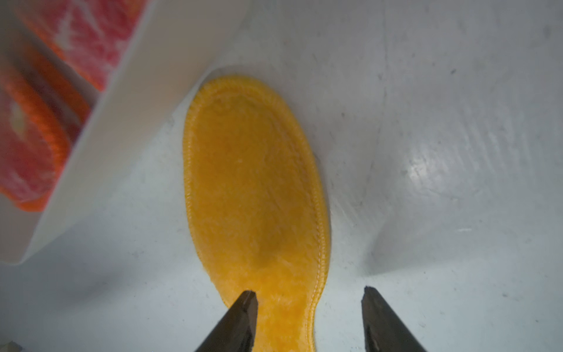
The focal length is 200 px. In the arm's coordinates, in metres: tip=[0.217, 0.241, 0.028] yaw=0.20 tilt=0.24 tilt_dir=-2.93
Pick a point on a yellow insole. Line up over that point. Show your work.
Yellow insole: at (255, 183)
Where the gripper would land: (300, 278)
Error right in the image ≈ -0.023 m
Error up in the image ≈ 0.049 m
Image right, in the arm's axes = (cos(yaw), sin(yaw)) = (cos(0.20), sin(0.20)) = (0.980, 0.199)
Image up, in the arm's axes = (-sin(yaw), cos(yaw)) = (-0.199, 0.980)
Move = error right * image right + error up * image up = -0.023 * (0.980, 0.199) + 0.049 * (-0.199, 0.980) = (-0.032, 0.043) m
Goal = tip + move = (0.217, 0.241) + (-0.032, 0.043) = (0.185, 0.284) m
Distance to move = sqrt((-0.032)^2 + 0.043^2) = 0.054 m
Lined up before the move (within 0.02 m)? 0.054 >= 0.02, so no
